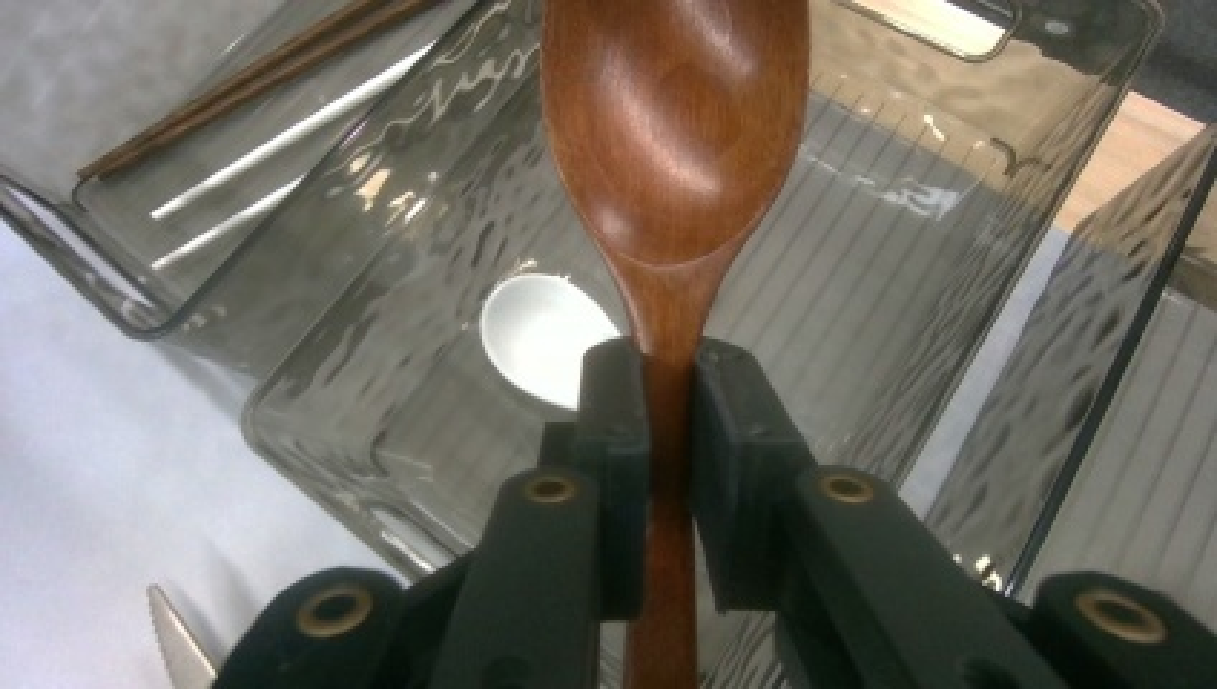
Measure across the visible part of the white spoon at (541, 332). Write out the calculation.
Physical size ≈ 4.1 cm
Edge pixels: (513, 383), (569, 286)
Apparent size = √((569 - 513)² + (383 - 286)²) = 112 px
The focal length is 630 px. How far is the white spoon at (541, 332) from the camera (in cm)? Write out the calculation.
Depth = focal length · physical size / apparent size = 630 · 4.1 / 112 = 23.1 cm
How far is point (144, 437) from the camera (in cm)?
24.9
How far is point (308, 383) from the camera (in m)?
0.18
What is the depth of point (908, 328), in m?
0.24
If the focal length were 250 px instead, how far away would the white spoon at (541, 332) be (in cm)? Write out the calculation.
Depth = focal length · physical size / apparent size = 250 · 4.1 / 112 = 9.2 cm
